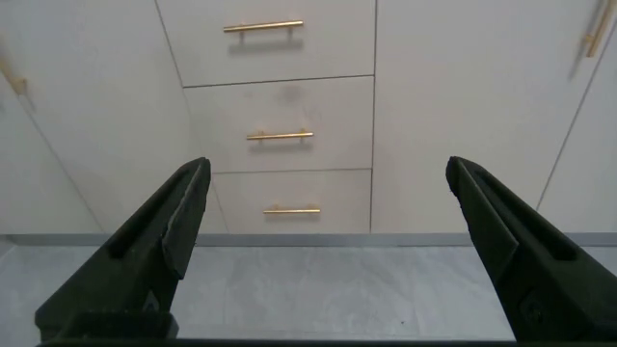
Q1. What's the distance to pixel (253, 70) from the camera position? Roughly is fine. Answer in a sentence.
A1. The depth of pixel (253, 70) is 69 centimeters.

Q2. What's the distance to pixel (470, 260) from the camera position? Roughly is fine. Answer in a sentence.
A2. The depth of pixel (470, 260) is 90 centimeters.

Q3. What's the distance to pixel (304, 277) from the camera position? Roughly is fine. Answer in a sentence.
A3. The depth of pixel (304, 277) is 91 centimeters.

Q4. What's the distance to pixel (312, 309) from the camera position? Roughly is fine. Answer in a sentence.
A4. The depth of pixel (312, 309) is 84 centimeters.

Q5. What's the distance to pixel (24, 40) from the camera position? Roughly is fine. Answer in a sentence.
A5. The depth of pixel (24, 40) is 68 centimeters.

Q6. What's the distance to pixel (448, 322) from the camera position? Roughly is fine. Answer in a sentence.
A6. The depth of pixel (448, 322) is 79 centimeters.

